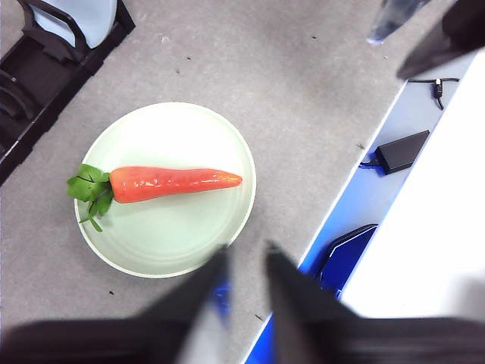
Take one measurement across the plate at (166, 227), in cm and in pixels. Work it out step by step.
Real size ≈ 19.5 cm
Edges: (163, 277), (173, 102)
Apparent size = √((173 - 163)² + (277 - 102)²) = 175 px
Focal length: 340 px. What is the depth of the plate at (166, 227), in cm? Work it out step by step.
Depth = focal length · real size / apparent size = 340 · 19.5 / 175 = 37.9 cm
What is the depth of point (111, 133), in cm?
40.2
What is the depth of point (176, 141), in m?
0.41
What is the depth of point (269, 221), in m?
0.38
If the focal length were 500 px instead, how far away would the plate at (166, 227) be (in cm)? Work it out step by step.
Depth = focal length · real size / apparent size = 500 · 19.5 / 175 = 55.7 cm
